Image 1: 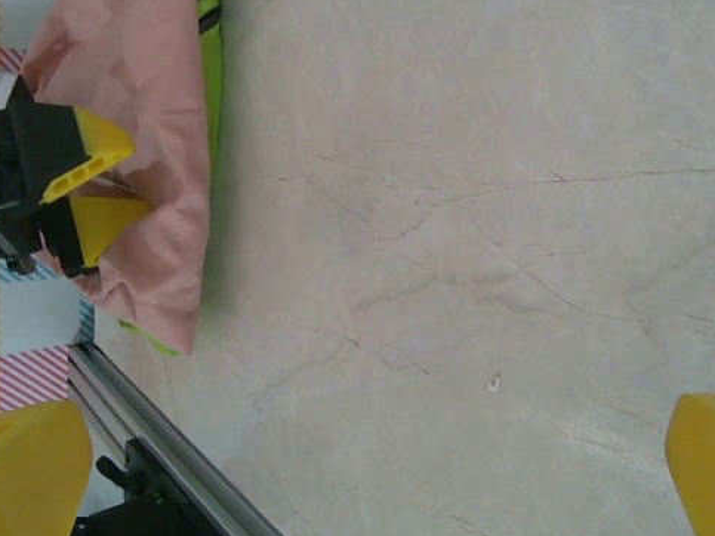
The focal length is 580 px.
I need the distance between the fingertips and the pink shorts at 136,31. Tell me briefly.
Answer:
36.5 centimetres.
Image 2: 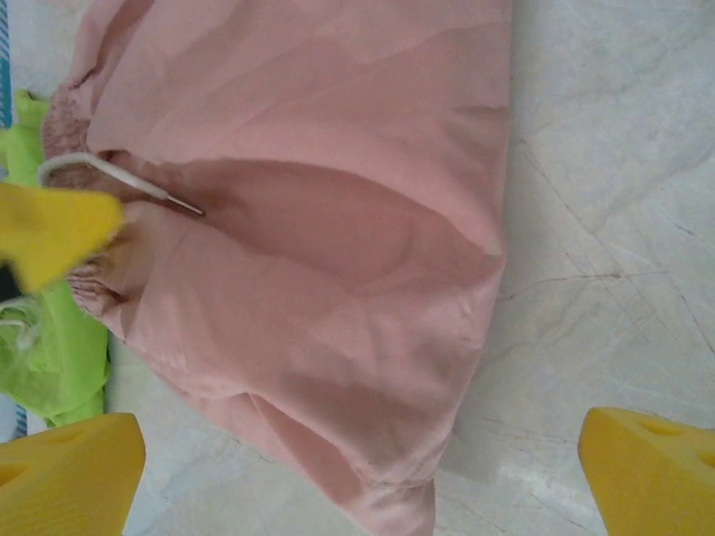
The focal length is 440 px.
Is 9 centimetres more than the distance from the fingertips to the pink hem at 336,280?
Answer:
yes
